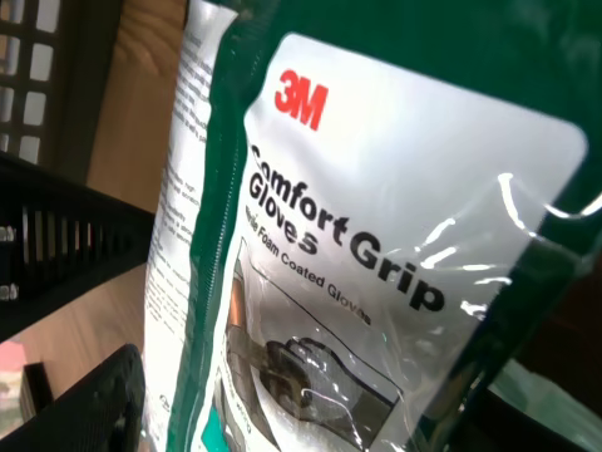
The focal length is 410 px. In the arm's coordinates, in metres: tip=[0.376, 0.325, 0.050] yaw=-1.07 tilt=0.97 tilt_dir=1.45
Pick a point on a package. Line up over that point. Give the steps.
Package: pixel (415, 137)
Going straight down, the gripper lands at: (257, 373)
Offset right in the picture ≈ 0.042 m
Offset up in the picture ≈ 0.047 m
Picture right, in the arm's axes = (cos(yaw), sin(yaw)) = (cos(-1.07), sin(-1.07)) = (0.480, -0.877)
Picture up, in the arm's axes = (-sin(yaw), cos(yaw)) = (0.877, 0.480)
Move = offset right × picture right + offset up × picture up = 0.042 × (0.480, -0.877) + 0.047 × (0.877, 0.480) = (0.061, -0.014) m
Target = tip + move = (0.376, 0.325) + (0.061, -0.014) = (0.437, 0.311) m
Distance to move = √(0.061² + (-0.014)²) = 0.063 m
Lined up before moving (within 0.02 m)? 0.063 ≥ 0.02, so no
